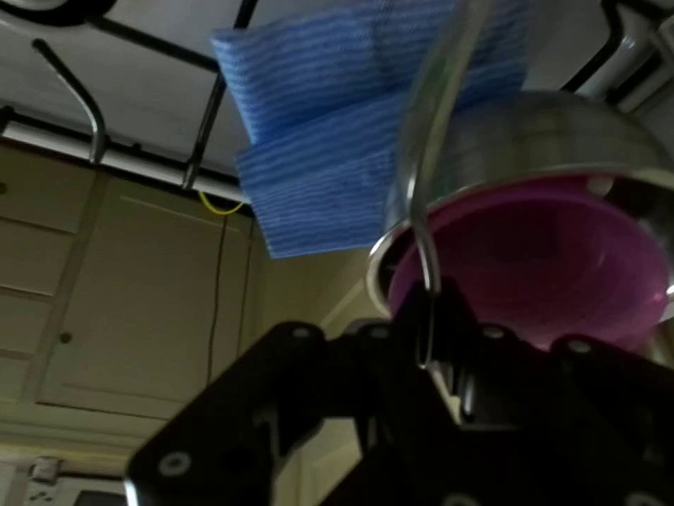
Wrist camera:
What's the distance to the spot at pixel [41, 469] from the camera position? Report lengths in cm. About 132.0 cm.
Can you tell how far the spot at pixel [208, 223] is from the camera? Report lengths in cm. The camera is 175.2 cm from the spot at pixel [208, 223].
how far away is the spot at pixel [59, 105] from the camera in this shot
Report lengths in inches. Somewhere near 13.4 in.
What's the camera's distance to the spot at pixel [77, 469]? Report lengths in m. About 1.393 m.
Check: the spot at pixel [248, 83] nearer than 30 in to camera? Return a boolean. True
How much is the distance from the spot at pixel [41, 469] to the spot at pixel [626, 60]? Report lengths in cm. About 153.0 cm apart.
